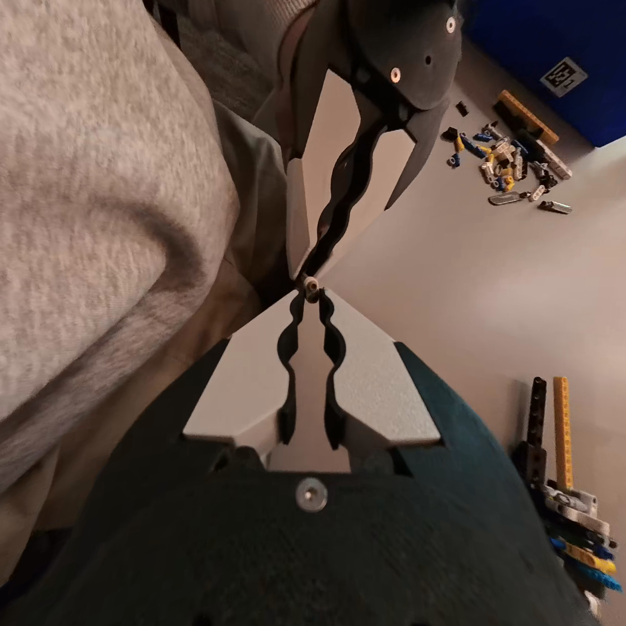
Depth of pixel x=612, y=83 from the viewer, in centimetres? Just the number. 32.2
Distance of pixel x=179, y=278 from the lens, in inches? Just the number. 5.4
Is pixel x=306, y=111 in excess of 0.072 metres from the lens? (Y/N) Y
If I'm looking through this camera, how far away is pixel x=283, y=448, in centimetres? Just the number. 18.6
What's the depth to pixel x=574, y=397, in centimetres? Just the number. 29.1
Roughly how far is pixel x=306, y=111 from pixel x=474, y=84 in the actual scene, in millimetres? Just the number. 341
